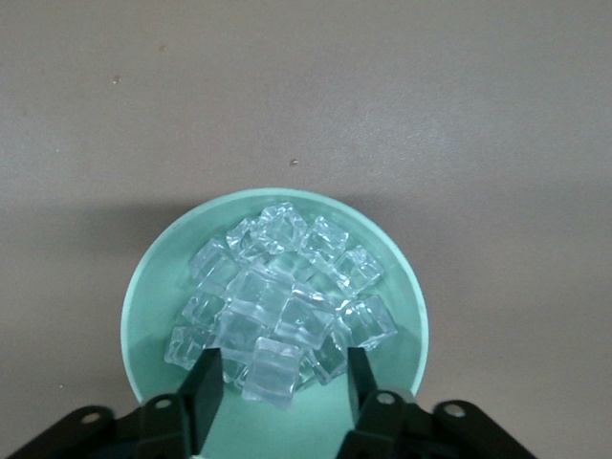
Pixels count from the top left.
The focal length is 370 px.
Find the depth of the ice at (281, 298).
approximately 18.4 cm
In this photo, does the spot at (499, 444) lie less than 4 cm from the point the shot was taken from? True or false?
false
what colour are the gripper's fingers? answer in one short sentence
the gripper's fingers are black.
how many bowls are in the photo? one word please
one
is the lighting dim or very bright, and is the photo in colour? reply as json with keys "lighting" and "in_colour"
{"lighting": "dim", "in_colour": true}
